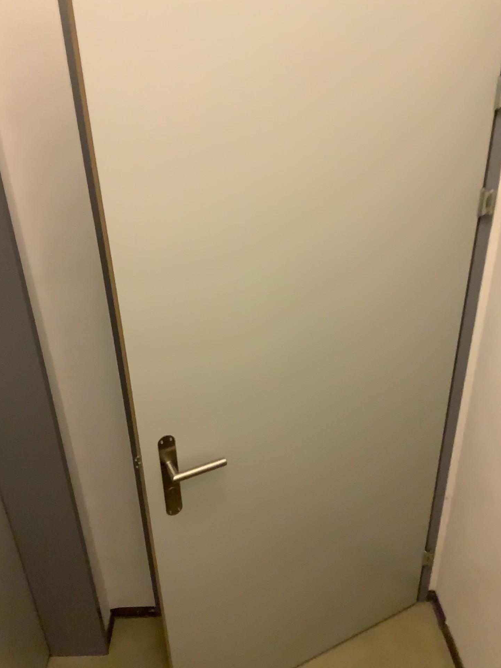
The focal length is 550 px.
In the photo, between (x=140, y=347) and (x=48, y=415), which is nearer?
(x=140, y=347)

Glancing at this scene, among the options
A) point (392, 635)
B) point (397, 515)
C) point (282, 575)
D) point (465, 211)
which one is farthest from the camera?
point (392, 635)

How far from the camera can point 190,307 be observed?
44.3 inches

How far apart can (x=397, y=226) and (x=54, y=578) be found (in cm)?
145

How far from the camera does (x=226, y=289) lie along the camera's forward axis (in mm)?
1148

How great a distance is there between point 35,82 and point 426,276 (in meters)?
1.02

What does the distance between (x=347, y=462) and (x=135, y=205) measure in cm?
95

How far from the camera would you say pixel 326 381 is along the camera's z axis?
1382mm

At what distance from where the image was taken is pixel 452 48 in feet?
3.80

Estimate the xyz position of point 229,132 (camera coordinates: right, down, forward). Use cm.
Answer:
(-4, -37, 101)

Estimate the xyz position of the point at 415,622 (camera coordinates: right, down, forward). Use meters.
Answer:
(0.59, 1.03, 2.00)

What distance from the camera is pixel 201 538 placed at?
1419mm

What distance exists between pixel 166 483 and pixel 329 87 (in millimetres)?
916

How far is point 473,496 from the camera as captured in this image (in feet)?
5.45

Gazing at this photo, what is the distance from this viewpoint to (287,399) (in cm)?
135

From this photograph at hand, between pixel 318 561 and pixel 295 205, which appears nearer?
pixel 295 205

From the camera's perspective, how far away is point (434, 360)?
5.09 feet

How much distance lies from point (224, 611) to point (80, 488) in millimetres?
562

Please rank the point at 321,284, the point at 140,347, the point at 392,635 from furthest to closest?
1. the point at 392,635
2. the point at 321,284
3. the point at 140,347

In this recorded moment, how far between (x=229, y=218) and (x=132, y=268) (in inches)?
8.4

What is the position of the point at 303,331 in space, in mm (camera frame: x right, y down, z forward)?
(122, -6, 1282)

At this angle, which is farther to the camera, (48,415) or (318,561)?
(318,561)

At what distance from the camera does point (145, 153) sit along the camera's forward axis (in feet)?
3.15
